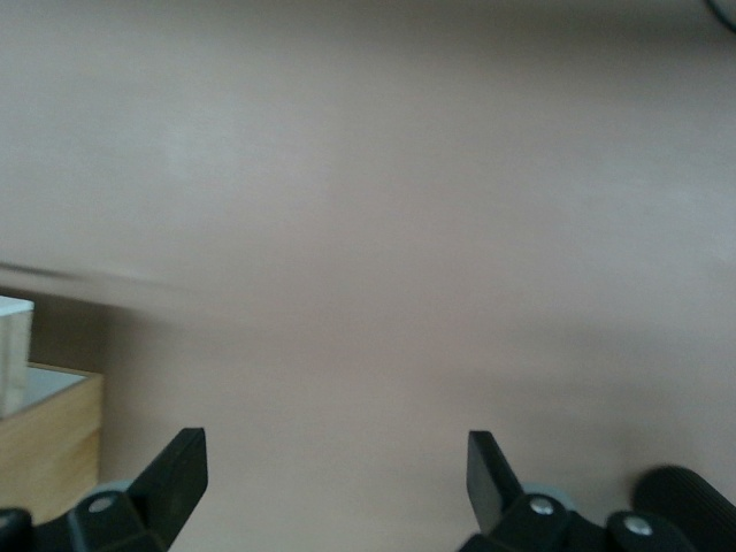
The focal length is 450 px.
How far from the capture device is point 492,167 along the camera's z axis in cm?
51.6

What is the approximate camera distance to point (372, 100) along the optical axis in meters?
0.515

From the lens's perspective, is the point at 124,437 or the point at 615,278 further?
the point at 124,437

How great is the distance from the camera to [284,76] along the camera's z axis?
20.41 inches

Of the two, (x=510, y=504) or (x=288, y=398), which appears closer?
(x=510, y=504)

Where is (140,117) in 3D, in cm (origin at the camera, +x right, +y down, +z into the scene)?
(-27.9, -19.4, 53.6)

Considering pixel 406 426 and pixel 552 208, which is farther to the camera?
pixel 406 426

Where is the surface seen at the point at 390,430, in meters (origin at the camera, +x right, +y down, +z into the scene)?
(0.025, 0.194, 0.565)

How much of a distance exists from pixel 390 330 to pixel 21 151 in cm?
51.3

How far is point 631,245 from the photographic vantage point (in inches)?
20.34

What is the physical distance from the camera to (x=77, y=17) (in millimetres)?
526

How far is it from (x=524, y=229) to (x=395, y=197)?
157 mm

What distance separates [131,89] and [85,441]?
44.5cm

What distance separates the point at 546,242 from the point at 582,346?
135 millimetres

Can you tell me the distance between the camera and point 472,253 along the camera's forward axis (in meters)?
0.530

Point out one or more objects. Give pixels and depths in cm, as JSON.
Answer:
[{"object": "casing", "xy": [47, 444], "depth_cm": 49.4}]

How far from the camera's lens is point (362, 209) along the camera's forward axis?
20.97 inches

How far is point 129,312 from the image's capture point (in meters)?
0.570
